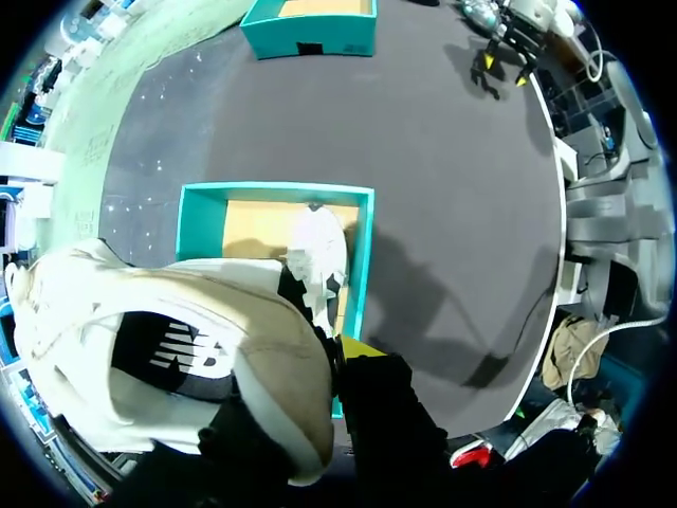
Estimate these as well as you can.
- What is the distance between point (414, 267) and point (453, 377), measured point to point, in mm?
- Approx. 313 millimeters
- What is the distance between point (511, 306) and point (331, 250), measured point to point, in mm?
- Approx. 473 millimeters
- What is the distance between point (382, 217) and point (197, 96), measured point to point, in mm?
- Approx. 581 millimeters
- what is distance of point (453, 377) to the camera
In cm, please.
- Approx. 43.0 centimeters
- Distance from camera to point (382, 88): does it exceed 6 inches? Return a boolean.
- True
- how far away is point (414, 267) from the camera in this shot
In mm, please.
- Approx. 420 millimeters
